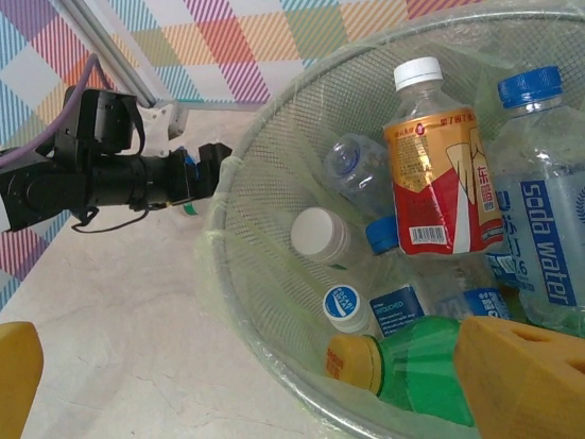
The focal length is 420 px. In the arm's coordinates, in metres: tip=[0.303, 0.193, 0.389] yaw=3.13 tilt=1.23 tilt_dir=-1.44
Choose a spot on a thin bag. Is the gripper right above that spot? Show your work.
Thin bag: pixel (256, 248)
Spot straight below the gripper: (340, 435)
Error right in the picture ≈ -0.042 m
Error up in the picture ≈ 0.115 m
Picture right, in the arm's axes = (cos(yaw), sin(yaw)) = (cos(3.13), sin(3.13)) = (-1.000, 0.012)
Picture up, in the arm's axes = (-sin(yaw), cos(yaw)) = (-0.012, -1.000)
Move = error right * picture right + error up * picture up = -0.042 * (-1.000, 0.012) + 0.115 * (-0.012, -1.000) = (0.041, -0.116) m
New position = tip + move = (0.303, 0.193) + (0.041, -0.116) = (0.344, 0.077) m
Distance to move = sqrt(0.041^2 + (-0.116)^2) = 0.123 m
Lined up (within 0.02 m)? 0.123 >= 0.02, so no
